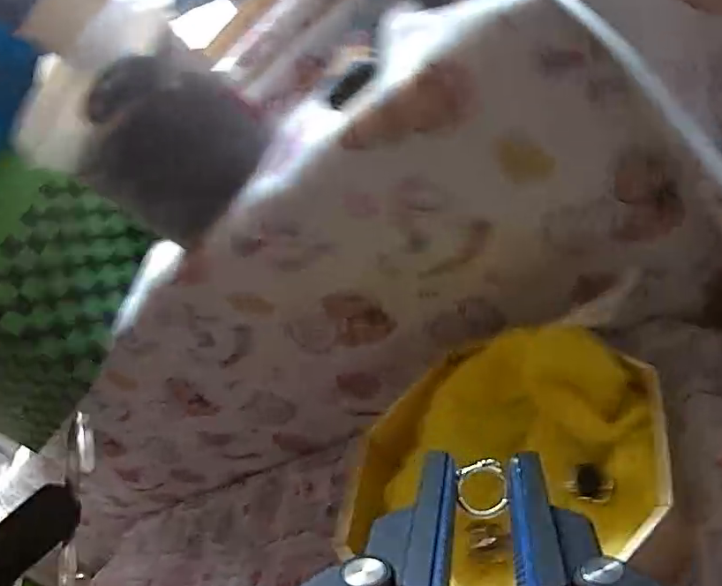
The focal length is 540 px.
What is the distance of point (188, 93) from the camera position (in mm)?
215

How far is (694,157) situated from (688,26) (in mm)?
40

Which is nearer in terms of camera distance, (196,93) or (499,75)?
(499,75)

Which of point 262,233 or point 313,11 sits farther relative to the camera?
point 313,11

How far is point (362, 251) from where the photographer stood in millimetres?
201

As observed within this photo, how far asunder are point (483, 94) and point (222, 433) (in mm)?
267

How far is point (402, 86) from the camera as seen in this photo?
0.520 feet

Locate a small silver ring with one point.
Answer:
[481, 492]

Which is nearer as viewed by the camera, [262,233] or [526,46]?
[526,46]

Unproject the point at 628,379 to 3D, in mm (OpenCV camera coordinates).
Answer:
(90, 29, 165)

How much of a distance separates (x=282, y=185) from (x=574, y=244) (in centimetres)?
10.8

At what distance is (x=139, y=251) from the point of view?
347 millimetres

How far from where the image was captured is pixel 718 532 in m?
0.137

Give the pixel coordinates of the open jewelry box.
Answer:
(649, 439)

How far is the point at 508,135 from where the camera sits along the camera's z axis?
16.0cm

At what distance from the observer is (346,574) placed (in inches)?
3.10

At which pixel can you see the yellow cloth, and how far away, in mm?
(556,404), 179 mm

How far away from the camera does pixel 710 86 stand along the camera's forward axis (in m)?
0.123

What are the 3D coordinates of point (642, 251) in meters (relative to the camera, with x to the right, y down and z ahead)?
(0.104, -0.017, 0.181)

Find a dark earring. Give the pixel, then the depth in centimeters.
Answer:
(591, 484), 16.0 centimeters

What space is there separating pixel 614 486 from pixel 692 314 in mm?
95
